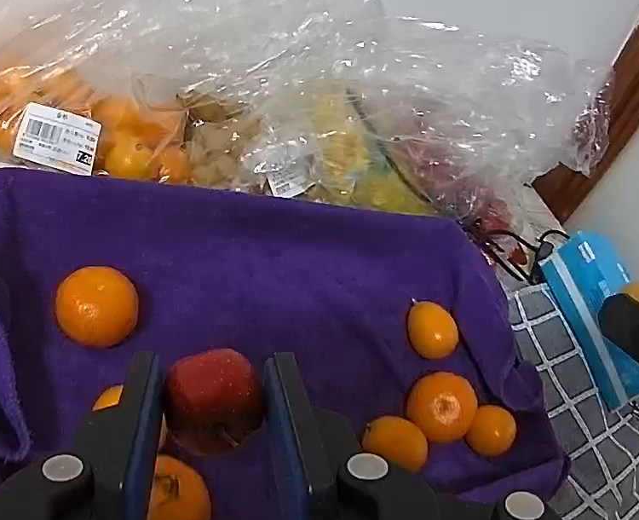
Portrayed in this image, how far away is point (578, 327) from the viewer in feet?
1.43

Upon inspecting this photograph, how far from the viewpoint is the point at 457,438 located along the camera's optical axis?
0.959 ft

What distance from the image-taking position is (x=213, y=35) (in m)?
0.33

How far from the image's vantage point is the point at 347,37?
1.161 feet

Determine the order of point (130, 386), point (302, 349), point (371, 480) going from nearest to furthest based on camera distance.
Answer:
point (371, 480) < point (130, 386) < point (302, 349)

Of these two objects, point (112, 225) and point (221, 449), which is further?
point (112, 225)

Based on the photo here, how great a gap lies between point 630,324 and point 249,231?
0.756 feet

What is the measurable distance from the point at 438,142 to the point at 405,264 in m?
0.10

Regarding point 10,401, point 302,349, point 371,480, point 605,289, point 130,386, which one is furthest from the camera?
point 605,289

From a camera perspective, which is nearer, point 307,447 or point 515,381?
point 307,447

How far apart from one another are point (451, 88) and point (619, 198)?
1.437 feet

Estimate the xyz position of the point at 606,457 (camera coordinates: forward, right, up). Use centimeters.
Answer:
(35.7, 23.9, -15.7)

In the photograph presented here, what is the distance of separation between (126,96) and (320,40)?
143 millimetres

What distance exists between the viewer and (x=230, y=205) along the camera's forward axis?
0.32m

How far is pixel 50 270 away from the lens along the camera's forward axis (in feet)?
0.83

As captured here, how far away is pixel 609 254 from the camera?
1.463 ft

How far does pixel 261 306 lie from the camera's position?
1.022 feet

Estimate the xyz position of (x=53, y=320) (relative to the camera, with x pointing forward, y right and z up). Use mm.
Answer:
(239, -133, -32)

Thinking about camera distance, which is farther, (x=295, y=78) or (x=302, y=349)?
(x=295, y=78)

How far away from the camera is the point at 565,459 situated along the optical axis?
30.8 centimetres

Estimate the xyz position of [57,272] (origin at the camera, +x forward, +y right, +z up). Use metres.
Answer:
(0.256, -0.139, -0.008)

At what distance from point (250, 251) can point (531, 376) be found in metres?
0.21

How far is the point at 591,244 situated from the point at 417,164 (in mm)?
190
